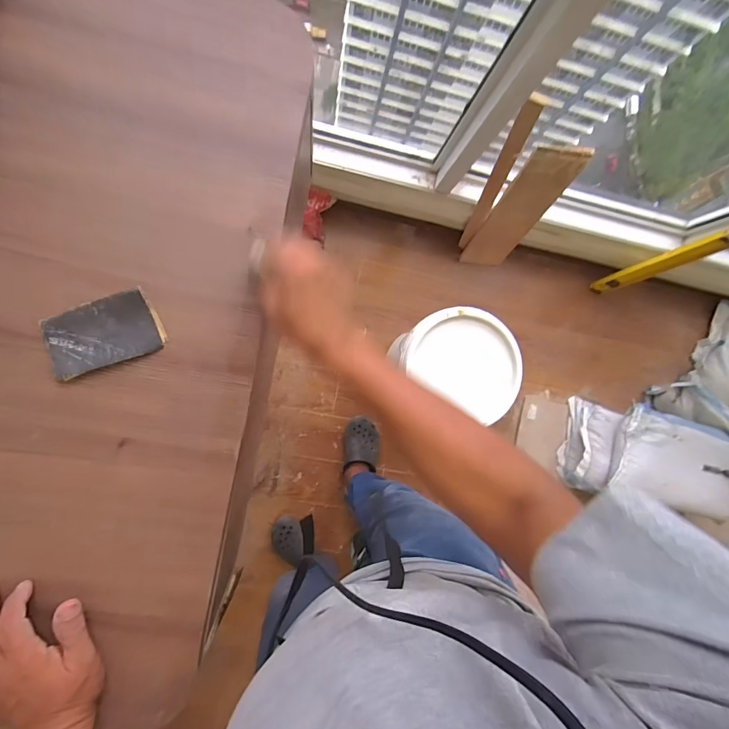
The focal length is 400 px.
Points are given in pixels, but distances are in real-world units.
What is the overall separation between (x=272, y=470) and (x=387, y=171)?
95.7 centimetres

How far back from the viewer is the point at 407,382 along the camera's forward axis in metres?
0.41

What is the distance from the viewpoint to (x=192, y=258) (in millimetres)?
460

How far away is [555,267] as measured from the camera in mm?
1334

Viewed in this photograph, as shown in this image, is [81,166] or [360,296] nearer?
[81,166]

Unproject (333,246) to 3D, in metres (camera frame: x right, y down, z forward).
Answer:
(-0.100, -0.387, 1.309)

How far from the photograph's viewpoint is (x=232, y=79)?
18.44 inches

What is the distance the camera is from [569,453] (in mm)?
1361

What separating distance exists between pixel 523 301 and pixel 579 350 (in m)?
0.28

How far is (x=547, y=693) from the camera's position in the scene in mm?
165

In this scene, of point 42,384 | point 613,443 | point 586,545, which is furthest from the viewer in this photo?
point 613,443

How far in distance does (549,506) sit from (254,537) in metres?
1.16

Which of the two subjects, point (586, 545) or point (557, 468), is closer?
point (586, 545)

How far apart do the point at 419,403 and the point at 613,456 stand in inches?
44.64

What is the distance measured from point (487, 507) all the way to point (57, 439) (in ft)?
1.47

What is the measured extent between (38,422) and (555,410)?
4.559ft

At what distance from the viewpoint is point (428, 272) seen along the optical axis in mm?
1359

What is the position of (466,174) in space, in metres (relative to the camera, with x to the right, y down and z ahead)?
(0.263, -0.491, 1.032)

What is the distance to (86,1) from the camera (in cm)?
44.0

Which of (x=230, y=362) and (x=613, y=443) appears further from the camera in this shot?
(x=613, y=443)

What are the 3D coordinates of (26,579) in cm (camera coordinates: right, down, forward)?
(-37.3, 23.7, 44.1)

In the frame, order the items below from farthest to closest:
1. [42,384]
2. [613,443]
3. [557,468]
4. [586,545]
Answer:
[557,468]
[613,443]
[42,384]
[586,545]

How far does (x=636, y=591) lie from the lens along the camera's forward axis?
0.23m
